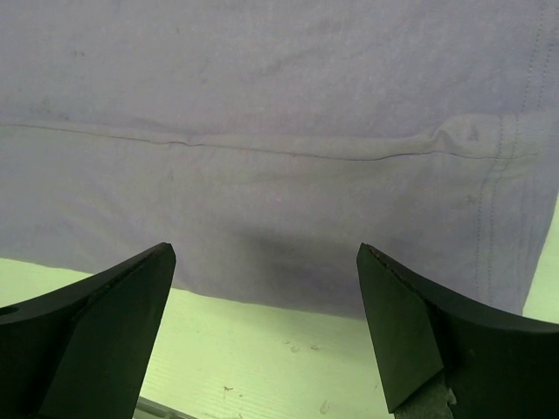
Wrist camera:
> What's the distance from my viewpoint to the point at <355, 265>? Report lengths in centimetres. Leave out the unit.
22.0
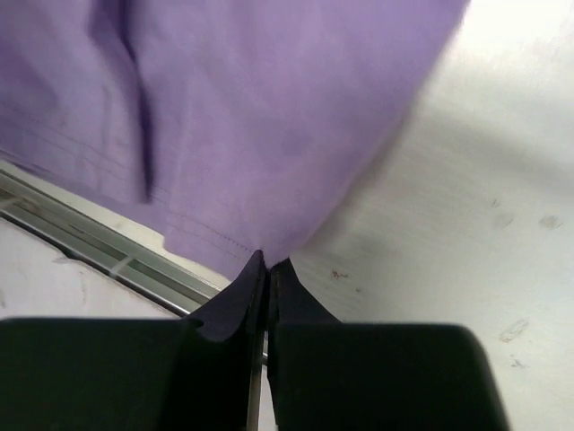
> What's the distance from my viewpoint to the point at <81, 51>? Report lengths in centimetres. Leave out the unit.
15.2
